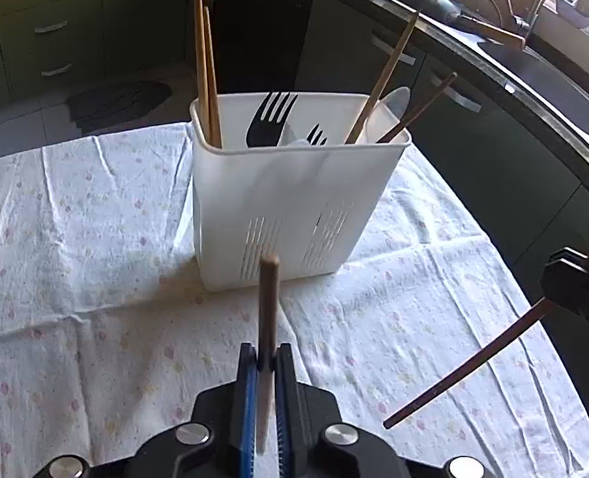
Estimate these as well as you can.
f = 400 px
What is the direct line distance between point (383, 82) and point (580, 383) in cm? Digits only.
74.3
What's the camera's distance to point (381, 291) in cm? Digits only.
37.8
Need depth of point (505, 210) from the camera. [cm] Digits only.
72.0
